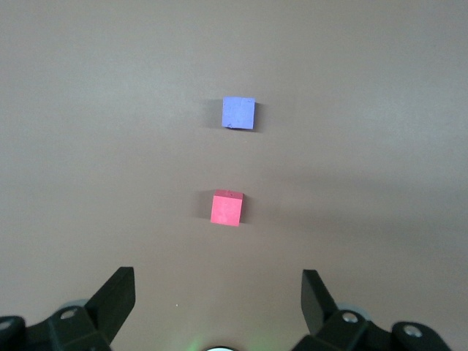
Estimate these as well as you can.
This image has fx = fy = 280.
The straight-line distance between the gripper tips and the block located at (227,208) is 423 millimeters.
